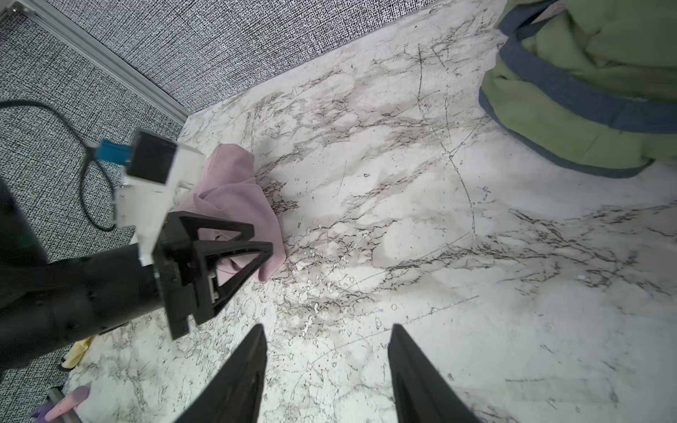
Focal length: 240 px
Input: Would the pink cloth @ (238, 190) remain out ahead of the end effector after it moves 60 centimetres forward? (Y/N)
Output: N
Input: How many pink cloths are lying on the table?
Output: There is one pink cloth on the table.
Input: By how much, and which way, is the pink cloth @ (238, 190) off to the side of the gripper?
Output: left 13.1 centimetres
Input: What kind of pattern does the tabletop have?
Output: Marble-like veins
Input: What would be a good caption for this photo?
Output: A robot arm reaches toward a crumpled pink cloth on a table, with green fabric at the far corner.
